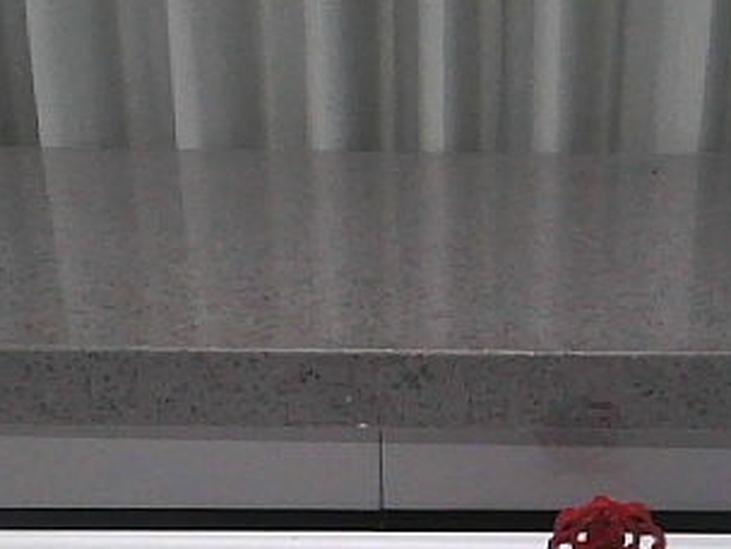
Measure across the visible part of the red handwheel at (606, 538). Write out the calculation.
Actual span ≈ 5.2 cm
Opposite edges: (548, 543), (663, 534)
Apparent span = √((663 - 548)² + (543 - 534)²) = 115 px
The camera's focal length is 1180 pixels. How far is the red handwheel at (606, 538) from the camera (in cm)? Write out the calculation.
Distance from the camera = focal length × actual span / apparent span = 1180 × 5.2 / 115 = 53.4 cm
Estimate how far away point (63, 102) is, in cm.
106.8
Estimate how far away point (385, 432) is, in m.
0.59
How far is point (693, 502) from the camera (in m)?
0.59
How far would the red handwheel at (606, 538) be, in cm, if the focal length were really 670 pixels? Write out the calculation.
Distance from the camera = focal length × actual span / apparent span = 670 × 5.2 / 115 = 30.3 cm
